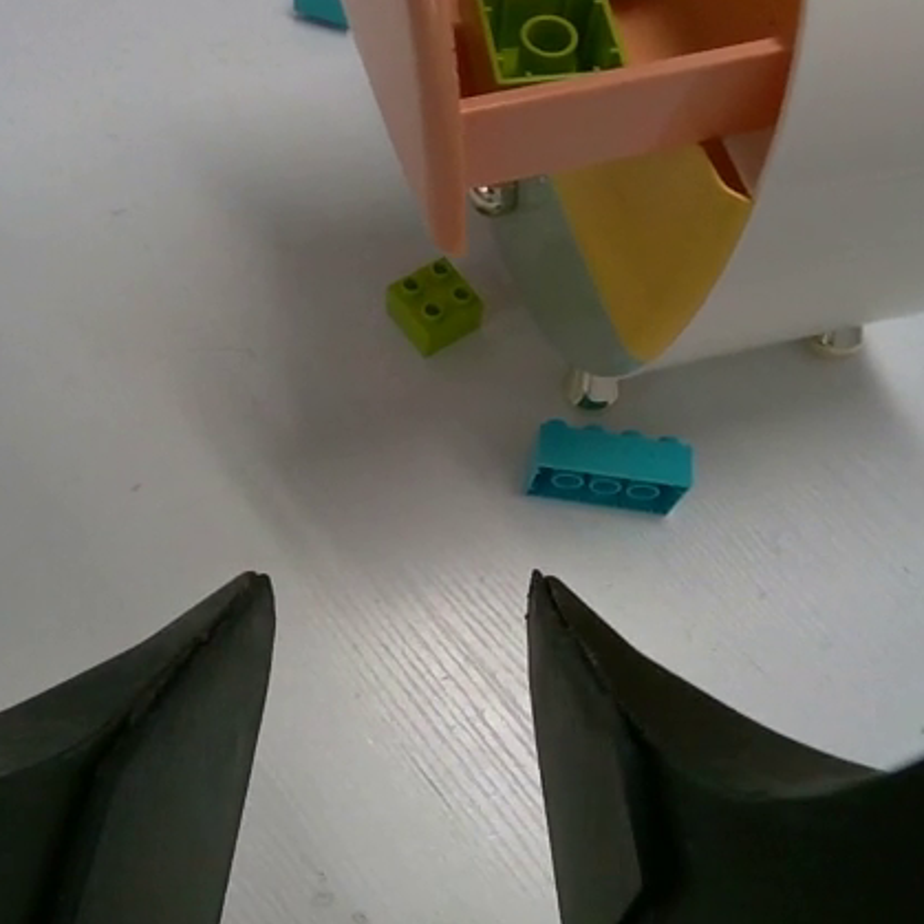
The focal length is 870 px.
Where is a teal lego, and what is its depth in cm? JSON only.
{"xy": [594, 466], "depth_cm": 34.6}
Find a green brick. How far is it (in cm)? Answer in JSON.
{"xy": [545, 23], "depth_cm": 20.4}
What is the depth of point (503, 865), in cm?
31.4
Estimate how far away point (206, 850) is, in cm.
10.8
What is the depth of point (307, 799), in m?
0.318
